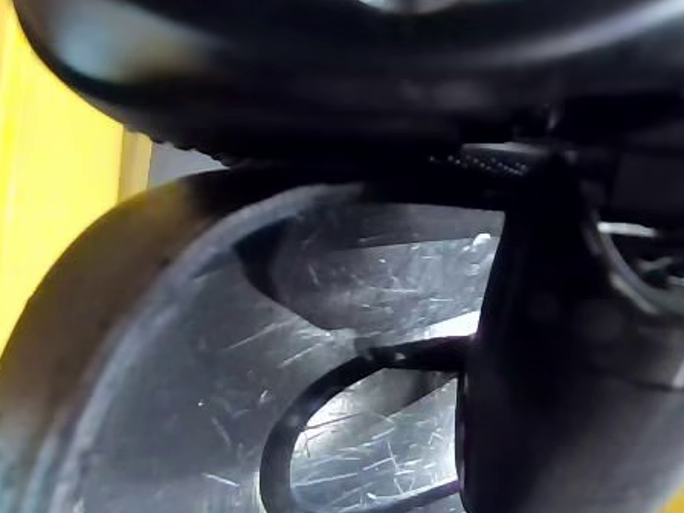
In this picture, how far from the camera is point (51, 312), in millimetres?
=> 69 millimetres
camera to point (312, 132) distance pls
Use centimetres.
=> 6 centimetres
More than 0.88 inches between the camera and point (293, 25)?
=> yes
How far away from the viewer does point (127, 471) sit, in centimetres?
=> 8 centimetres
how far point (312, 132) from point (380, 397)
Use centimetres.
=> 7 centimetres
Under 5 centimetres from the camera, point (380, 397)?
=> no
